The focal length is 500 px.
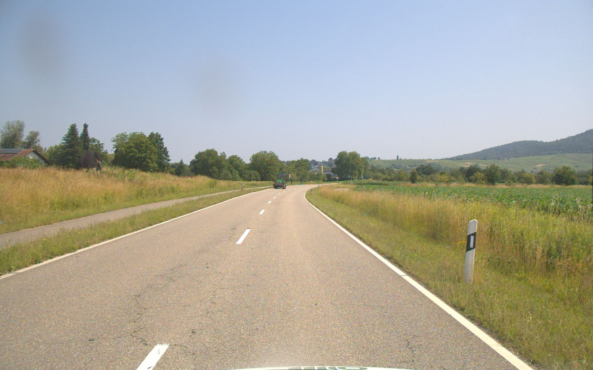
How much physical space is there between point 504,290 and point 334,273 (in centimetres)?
275

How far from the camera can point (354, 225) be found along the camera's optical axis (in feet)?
55.0

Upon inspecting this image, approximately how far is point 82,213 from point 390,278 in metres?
18.4

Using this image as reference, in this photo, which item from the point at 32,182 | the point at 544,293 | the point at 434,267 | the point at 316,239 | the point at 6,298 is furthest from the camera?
the point at 32,182

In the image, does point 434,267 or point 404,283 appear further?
point 434,267

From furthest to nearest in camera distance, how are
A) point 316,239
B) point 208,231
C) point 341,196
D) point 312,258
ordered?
point 341,196
point 208,231
point 316,239
point 312,258

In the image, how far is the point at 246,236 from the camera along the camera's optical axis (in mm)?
13908

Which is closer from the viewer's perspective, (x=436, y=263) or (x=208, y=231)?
(x=436, y=263)

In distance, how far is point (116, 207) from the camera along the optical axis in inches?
1051

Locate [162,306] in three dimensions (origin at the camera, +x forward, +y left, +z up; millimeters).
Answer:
(6022, 1678, -1439)

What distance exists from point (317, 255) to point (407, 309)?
4.52 m

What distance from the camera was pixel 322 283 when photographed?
767 centimetres

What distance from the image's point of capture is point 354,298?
6681 mm

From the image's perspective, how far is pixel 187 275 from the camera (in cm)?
810

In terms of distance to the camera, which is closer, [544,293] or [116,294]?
[116,294]

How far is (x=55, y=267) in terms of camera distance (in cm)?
868

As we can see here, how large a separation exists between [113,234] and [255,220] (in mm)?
7320

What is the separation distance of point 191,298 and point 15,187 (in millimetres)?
17510

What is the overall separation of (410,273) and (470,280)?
4.05ft

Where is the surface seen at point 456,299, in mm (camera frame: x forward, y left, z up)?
(6433, -2008, -1448)

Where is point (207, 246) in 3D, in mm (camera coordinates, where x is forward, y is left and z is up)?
(11777, 2226, -1458)

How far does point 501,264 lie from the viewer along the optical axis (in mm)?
9500

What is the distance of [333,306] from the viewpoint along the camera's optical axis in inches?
246
